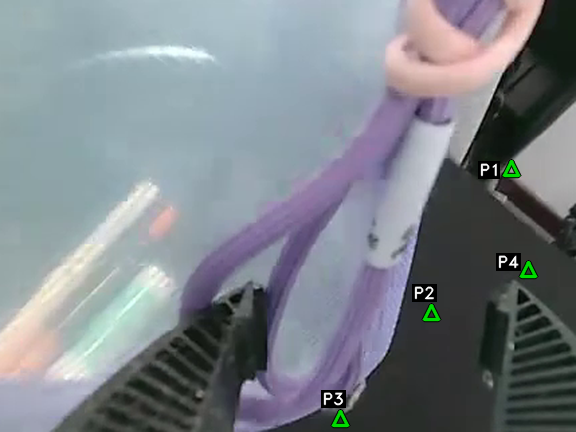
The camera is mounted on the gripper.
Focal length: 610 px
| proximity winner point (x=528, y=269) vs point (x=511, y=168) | point (x=528, y=269) |
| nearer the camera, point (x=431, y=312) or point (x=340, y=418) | point (x=340, y=418) |
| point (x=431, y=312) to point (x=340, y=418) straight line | 0.11 metres |
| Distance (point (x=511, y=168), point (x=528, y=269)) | 1.47 metres |
